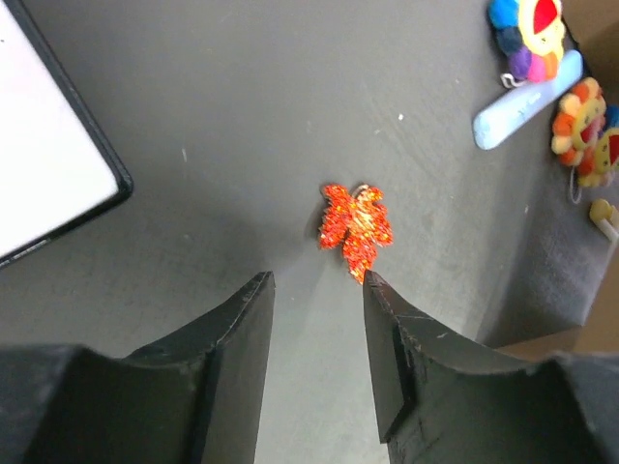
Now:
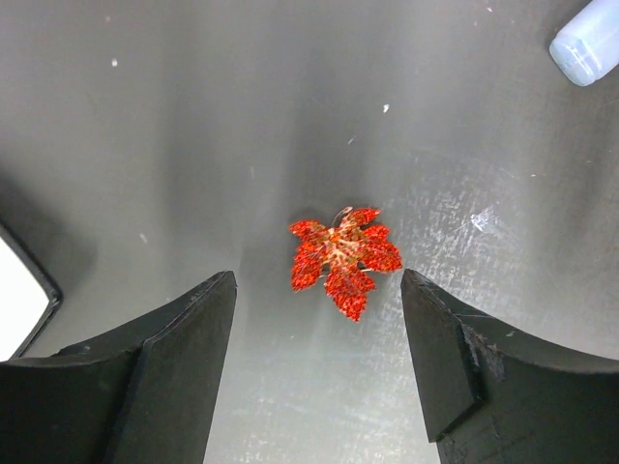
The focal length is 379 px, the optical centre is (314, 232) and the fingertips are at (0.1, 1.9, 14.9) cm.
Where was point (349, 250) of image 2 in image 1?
[364, 220]
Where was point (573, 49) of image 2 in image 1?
[484, 126]
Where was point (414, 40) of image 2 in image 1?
[423, 78]
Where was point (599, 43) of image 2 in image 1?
[496, 128]
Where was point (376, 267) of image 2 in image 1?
[379, 239]
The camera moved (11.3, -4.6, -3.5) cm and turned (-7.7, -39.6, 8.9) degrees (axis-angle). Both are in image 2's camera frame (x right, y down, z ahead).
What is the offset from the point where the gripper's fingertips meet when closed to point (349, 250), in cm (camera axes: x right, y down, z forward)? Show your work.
Match in image 1: (364, 220)
Lens distortion: small
Corrected for the turn = (364, 220) rotated by (7.7, 39.6, -8.9) degrees = (716, 110)
Parallax in x = 716 − 349 = 367 px
Pixels from centre = 716 − 314 = 402 px
Depth = (focal length × move right − pixels from centre × move ahead) ÷ parallax = (379 × 11.3 − 402 × (-3.5)) ÷ 367 = (4282.7 − (-1407)) ÷ 367 = 5689.7 ÷ 367 = 15.5 cm
Right of the camera = (x − centre x) × depth ÷ focal length = (349 − 314) × 15.5 ÷ 379 = 1.4 cm
Down from the camera = (y − centre y) × depth ÷ focal length = (250 − 232) × 15.5 ÷ 379 = 0.7 cm
From the fingertips = (right, down, depth) − fingertips = (1.4, 0.7, 15.5) − (0.1, 1.9, 14.9) = (1.3, -1.2, 0.6) cm
Between the fingers? maybe
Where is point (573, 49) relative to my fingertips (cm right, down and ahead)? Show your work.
Match in image 1: (484, 126)
Lens distortion: small
Corrected for the turn = (484, 126) rotated by (7.7, 39.6, -8.9) degrees = (1074, -179)
Parallax in x = 1074 − 573 = 501 px
Pixels from centre = 1074 − 314 = 760 px
Depth = (focal length × move right − pixels from centre × move ahead) ÷ parallax = (379 × 11.3 − 760 × (-3.5)) ÷ 501 = (4282.7 − (-2660)) ÷ 501 = 6942.7 ÷ 501 = 13.9 cm
Right of the camera = (x − centre x) × depth ÷ focal length = (573 − 314) × 13.9 ÷ 379 = 9.5 cm
Down from the camera = (y − centre y) × depth ÷ focal length = (49 − 232) × 13.9 ÷ 379 = -6.7 cm
From the fingertips = (right, down, depth) − fingertips = (9.5, -6.7, 13.9) − (0.1, 1.9, 14.9) = (9.4, -8.6, -1.0) cm
Between the fingers? no
